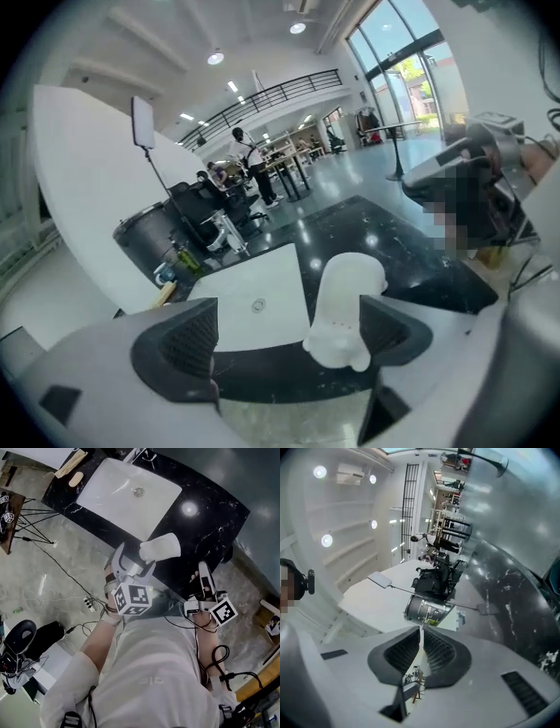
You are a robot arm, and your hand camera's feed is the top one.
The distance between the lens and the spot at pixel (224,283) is 17 inches.
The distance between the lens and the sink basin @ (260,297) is 13 inches.
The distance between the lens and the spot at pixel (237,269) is 19 inches.
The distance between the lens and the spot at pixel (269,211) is 107 inches.
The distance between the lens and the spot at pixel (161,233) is 48 inches.
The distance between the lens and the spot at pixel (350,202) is 19 inches.
